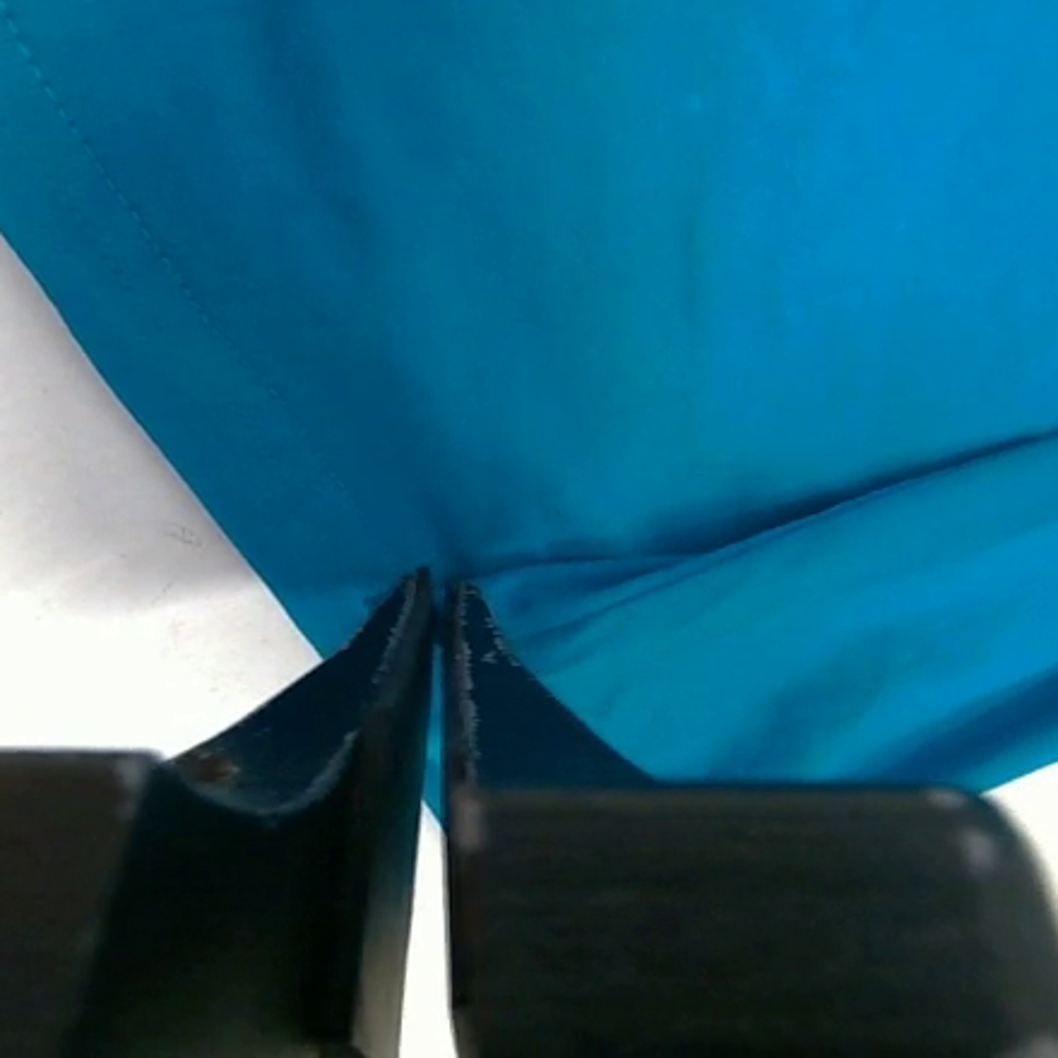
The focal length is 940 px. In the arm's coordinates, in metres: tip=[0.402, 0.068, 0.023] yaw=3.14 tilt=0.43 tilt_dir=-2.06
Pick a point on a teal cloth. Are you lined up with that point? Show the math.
Teal cloth: at (744, 287)
Going straight down, the gripper lands at: (424, 553)
Gap right in the picture ≈ 0.051 m
Gap up in the picture ≈ 0.044 m
Picture right, in the arm's axes = (cos(yaw), sin(yaw)) = (cos(3.14), sin(3.14)) = (-1.000, 0.002)
Picture up, in the arm's axes = (-sin(yaw), cos(yaw)) = (-0.002, -1.000)
Move = gap right · picture right + gap up · picture up = 0.051 · (-1.000, 0.002) + 0.044 · (-0.002, -1.000) = (-0.051, -0.044) m
New position = tip + move = (0.402, 0.068) + (-0.051, -0.044) = (0.351, 0.024) m
Distance to move = √((-0.051)² + (-0.044)²) = 0.067 m
Lined up (within 0.02 m)? 0.067 ≥ 0.02, so no
